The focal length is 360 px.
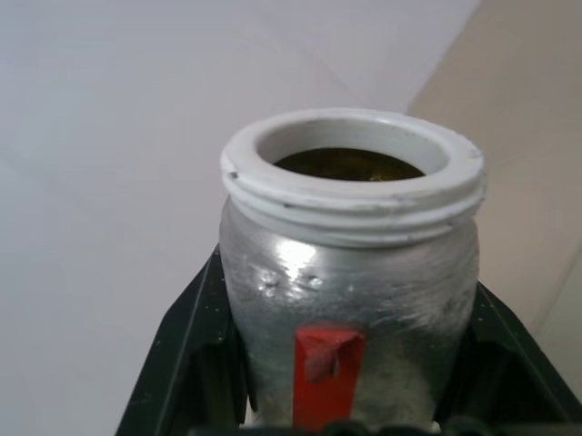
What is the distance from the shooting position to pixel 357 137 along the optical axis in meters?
0.069

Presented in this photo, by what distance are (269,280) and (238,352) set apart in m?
0.018

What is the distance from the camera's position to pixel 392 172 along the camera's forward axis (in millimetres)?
70

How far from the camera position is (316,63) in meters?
0.612

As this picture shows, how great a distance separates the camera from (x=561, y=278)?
209 millimetres

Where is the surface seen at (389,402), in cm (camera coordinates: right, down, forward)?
(1.7, 3.2, 6.2)

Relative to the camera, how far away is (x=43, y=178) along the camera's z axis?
1.602ft

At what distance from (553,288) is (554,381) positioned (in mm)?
187

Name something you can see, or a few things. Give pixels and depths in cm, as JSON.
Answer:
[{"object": "jar", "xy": [350, 291], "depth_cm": 5.4}]

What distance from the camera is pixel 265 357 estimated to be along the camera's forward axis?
0.061 metres

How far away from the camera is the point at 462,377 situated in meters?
0.065

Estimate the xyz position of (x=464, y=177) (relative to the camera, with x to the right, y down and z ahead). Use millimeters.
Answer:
(26, -6, 55)

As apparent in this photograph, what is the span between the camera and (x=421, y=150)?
0.213 feet

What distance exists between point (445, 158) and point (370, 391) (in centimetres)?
4.2
